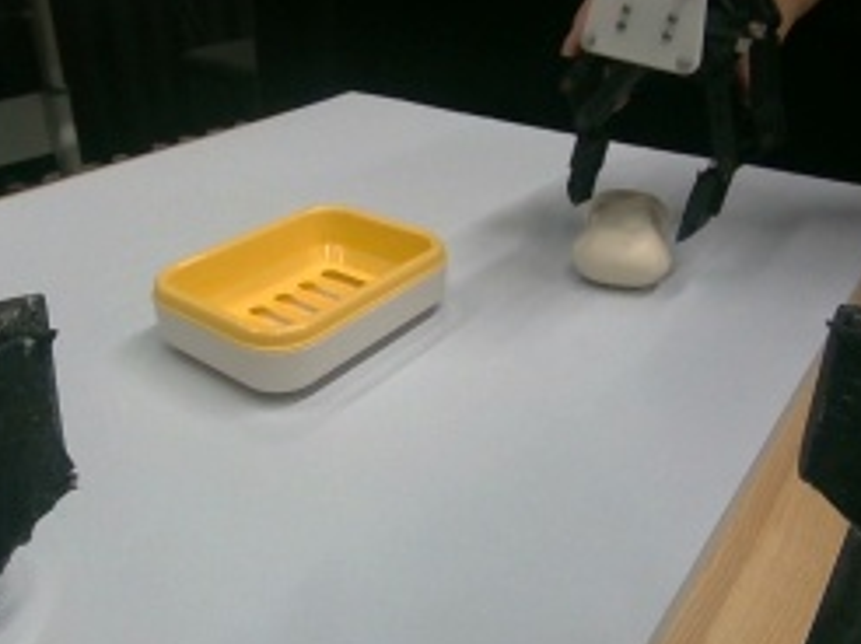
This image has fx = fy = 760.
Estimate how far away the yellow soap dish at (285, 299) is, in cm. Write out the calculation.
Actual span ~ 13.5 cm
Opposite edges: (183, 349), (434, 241)
Span in the image = sqrt((434 - 183)**2 + (349 - 241)**2) = 273 px
Depth = focal length * actual span / span in the image = 760 * 13.5 / 273 = 37.6 cm
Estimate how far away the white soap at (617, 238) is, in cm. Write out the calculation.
Actual span ~ 4.8 cm
Opposite edges: (579, 238), (670, 238)
Span in the image = 670 - 579 = 91 px
Depth = focal length * actual span / span in the image = 760 * 4.8 / 91 = 40.1 cm
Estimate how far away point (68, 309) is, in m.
0.40
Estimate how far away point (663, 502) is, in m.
0.27
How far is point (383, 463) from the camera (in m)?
0.29
